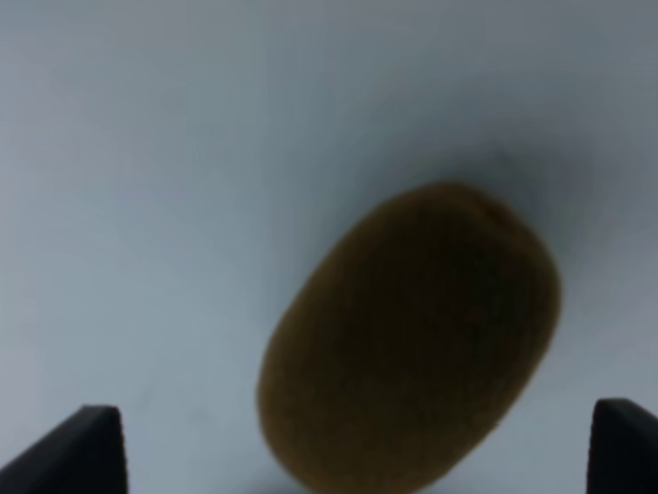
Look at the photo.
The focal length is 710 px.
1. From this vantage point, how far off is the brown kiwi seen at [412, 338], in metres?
0.174 m
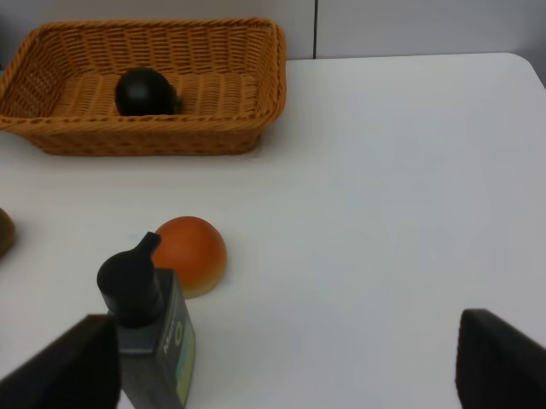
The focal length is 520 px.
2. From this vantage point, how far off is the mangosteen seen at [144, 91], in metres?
0.533 m
